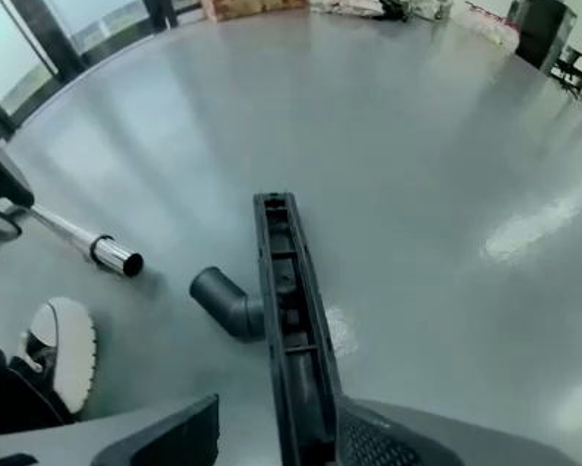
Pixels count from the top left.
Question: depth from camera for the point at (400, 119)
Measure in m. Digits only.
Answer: 0.388

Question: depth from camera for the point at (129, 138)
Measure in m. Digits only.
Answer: 0.441

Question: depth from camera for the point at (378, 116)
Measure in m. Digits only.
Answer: 0.392

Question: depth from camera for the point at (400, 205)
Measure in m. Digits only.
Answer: 0.279

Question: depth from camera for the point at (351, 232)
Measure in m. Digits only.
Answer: 0.261

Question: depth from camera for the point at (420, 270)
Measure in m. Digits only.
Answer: 0.230

